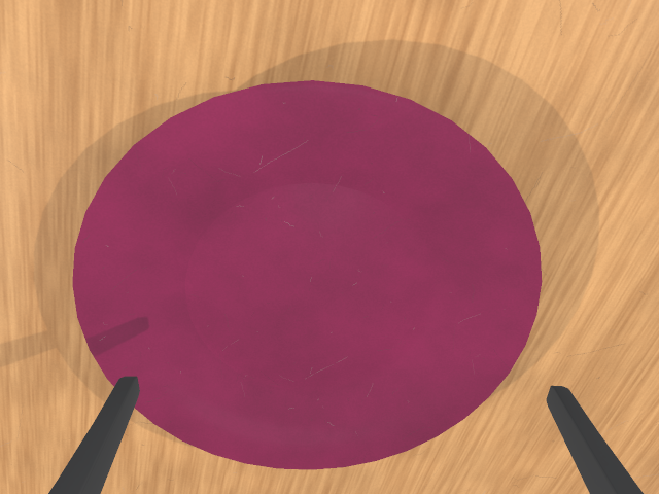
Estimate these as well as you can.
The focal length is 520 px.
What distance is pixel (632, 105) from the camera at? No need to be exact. 20 centimeters
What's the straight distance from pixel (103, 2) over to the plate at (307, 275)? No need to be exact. 13 centimeters
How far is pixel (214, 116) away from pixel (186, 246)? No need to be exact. 6 centimeters
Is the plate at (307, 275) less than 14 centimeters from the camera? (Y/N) N
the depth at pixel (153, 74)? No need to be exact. 19 centimeters
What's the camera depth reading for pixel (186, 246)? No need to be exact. 22 centimeters
